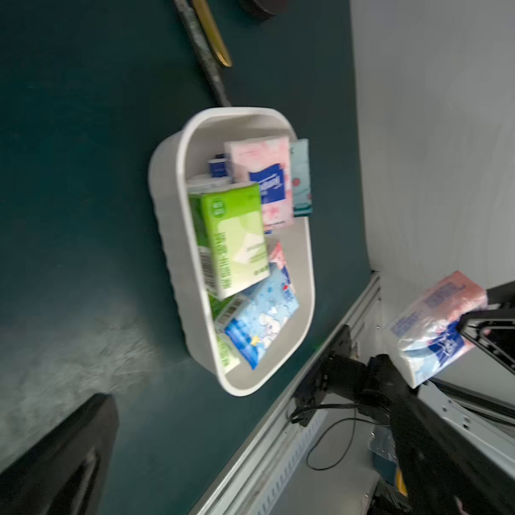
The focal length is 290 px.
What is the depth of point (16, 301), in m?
0.19
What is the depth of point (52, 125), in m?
0.20
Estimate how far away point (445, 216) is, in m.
0.57
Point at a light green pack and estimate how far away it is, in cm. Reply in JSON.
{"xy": [226, 211], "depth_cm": 20.5}
